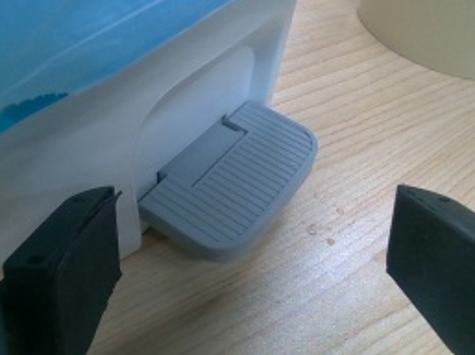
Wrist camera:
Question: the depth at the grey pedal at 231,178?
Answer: In camera coordinates, the grey pedal at 231,178 has a depth of 5.7 in.

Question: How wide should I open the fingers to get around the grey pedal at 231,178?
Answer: The span of the grey pedal at 231,178 from edge to edge is 1.6 in.

